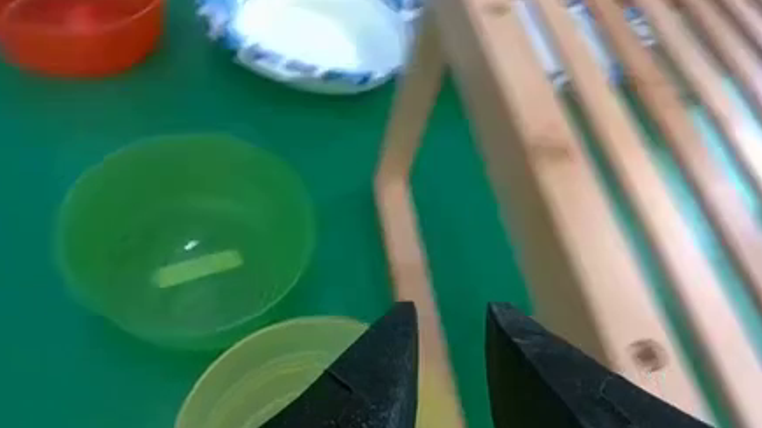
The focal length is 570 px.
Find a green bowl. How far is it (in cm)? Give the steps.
Location: (185, 239)
Edges: (127, 330), (240, 142)
Size in the image = √((240 - 127)² + (330 - 142)²) = 219 px
Actual size ≈ 11.4 cm
Depth = focal length × actual size / size in the image = 570 × 11.4 / 219 = 29.7 cm
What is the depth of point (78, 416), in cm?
26.0
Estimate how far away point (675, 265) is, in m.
0.166
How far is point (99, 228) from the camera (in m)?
0.288
